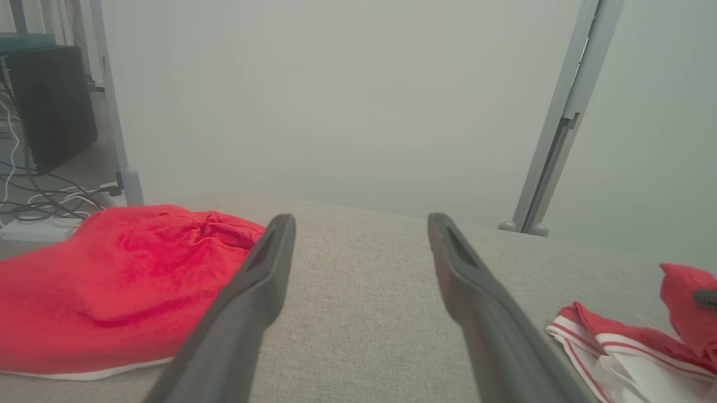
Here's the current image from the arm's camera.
If I'm looking through this camera, how far away is the spot at pixel (x=455, y=140)? 693 mm
What is the distance between the camera and the spot at pixel (x=627, y=114)? 629 mm
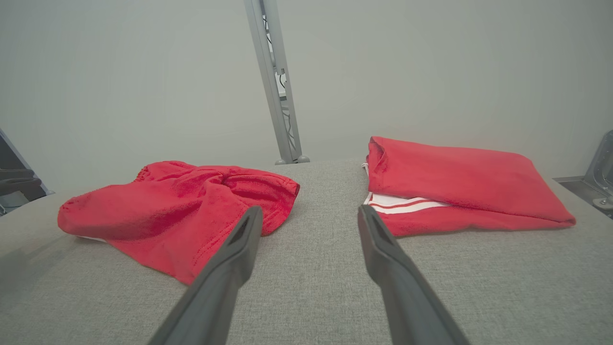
If I'm looking through this camera, how far away is the spot at pixel (x=223, y=224)? 221 mm
What is the distance between the camera and the spot at pixel (x=440, y=275)? 196 mm
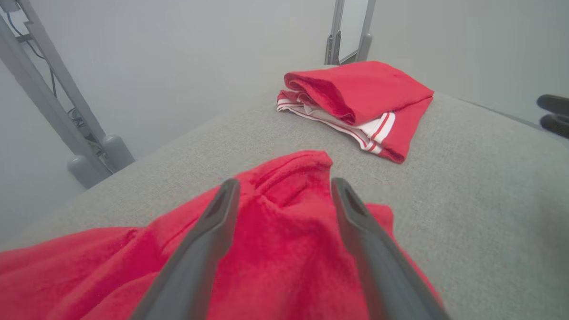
If I'm looking through this camera, how far away is the spot at pixel (x=237, y=163)? 265 mm
What is the distance between the camera and the spot at pixel (x=141, y=220)? 200 mm
